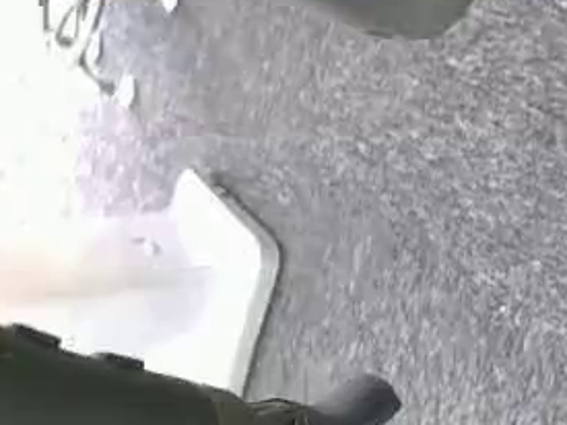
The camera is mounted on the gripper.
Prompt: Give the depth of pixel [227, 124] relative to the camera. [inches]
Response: It's about 55.5 inches away.

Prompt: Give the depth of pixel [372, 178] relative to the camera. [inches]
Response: It's about 43.0 inches away.

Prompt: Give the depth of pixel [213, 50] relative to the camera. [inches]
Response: It's about 57.3 inches away.

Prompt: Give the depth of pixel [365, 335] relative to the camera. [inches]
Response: It's about 43.1 inches away.

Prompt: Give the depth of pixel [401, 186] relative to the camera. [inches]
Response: It's about 41.1 inches away.

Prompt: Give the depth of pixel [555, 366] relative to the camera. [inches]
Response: It's about 32.5 inches away.

